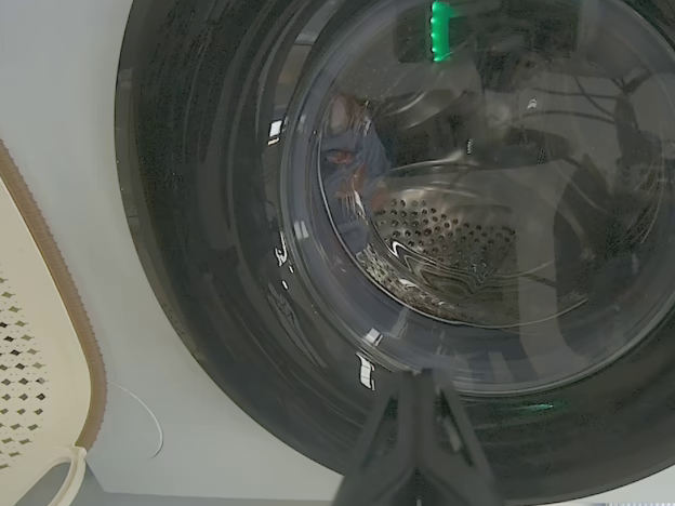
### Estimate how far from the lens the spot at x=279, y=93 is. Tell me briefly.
The spot at x=279, y=93 lies at roughly 35.2 cm from the camera.

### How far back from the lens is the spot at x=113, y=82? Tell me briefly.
The spot at x=113, y=82 sits 37.8 cm from the camera.

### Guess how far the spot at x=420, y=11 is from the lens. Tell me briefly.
The range from the camera to the spot at x=420, y=11 is 32.5 cm.

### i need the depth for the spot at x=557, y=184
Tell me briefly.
The spot at x=557, y=184 has a depth from the camera of 35.2 cm.

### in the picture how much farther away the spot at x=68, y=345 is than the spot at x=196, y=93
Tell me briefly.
Depth-wise, the spot at x=68, y=345 exceeds the spot at x=196, y=93 by 10.8 cm.

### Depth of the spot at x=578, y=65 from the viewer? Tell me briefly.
The distance between the lens and the spot at x=578, y=65 is 31.9 cm.

